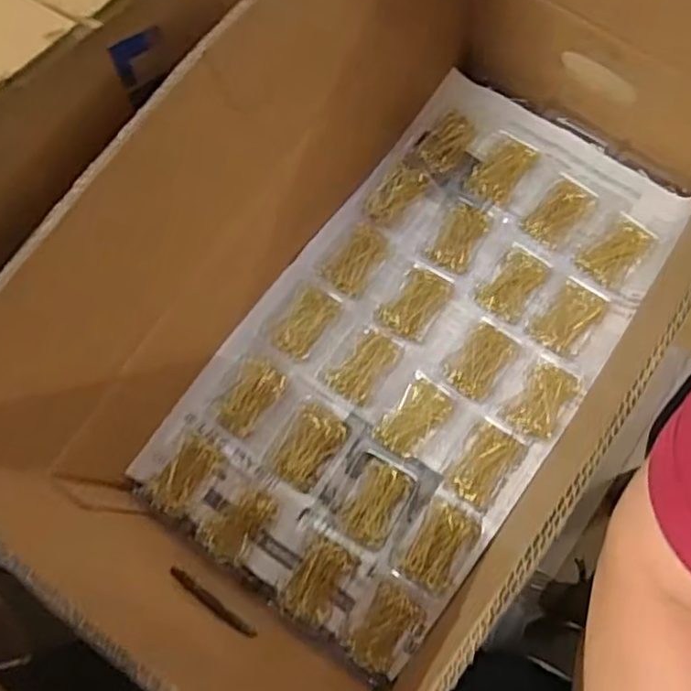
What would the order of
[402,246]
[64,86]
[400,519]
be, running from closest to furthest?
1. [64,86]
2. [400,519]
3. [402,246]

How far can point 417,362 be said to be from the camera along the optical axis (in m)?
0.651

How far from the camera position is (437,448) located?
0.620 m

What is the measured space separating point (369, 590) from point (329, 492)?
0.096 meters

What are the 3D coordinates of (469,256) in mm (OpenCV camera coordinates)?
(133, -93, 677)

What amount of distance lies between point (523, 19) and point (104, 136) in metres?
0.423

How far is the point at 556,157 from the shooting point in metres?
0.693

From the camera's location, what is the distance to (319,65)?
59.1 cm

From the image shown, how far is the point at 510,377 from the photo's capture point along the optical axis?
0.643 m

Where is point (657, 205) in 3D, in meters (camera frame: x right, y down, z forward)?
(0.334, -0.150, 0.661)

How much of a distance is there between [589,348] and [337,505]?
0.289 metres

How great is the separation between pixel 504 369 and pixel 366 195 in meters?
0.238

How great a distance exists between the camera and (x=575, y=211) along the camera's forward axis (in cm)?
66.7

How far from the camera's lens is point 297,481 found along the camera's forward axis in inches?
24.81

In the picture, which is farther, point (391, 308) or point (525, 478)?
point (391, 308)

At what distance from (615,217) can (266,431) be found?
0.419m

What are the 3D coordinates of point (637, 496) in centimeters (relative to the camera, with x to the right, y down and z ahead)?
(11.8, 6.1, 25.2)

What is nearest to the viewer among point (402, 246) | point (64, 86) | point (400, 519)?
point (64, 86)

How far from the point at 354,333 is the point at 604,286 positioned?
26.1 cm

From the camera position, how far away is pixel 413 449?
626 millimetres

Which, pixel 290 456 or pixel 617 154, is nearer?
pixel 290 456

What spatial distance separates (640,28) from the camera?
1.866 ft

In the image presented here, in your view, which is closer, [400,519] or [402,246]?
[400,519]
